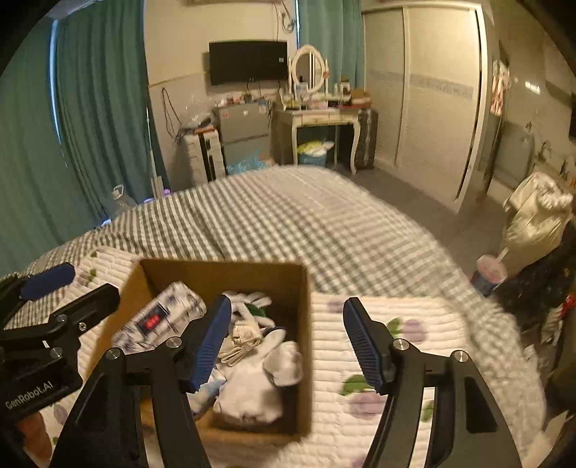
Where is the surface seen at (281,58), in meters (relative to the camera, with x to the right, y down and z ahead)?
(-0.052, -1.713, 1.552)

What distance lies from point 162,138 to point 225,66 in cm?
85.2

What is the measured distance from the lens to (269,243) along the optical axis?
405mm

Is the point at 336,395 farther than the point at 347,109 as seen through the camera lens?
No

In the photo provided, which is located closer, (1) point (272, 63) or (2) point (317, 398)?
(2) point (317, 398)

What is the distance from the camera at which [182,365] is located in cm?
6.4

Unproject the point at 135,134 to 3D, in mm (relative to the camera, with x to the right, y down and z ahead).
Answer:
(-1361, -960, 1485)

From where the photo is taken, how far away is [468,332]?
238mm

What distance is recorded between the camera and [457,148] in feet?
4.526

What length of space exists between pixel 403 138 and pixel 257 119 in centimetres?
146.7

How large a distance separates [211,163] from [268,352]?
1642 mm

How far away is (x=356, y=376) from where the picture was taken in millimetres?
230

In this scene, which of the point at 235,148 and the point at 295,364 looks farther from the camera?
the point at 235,148

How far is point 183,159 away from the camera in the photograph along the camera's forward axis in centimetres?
177.5

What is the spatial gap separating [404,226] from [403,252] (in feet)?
0.251

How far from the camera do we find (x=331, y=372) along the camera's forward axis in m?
0.240

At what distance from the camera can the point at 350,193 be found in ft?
1.720
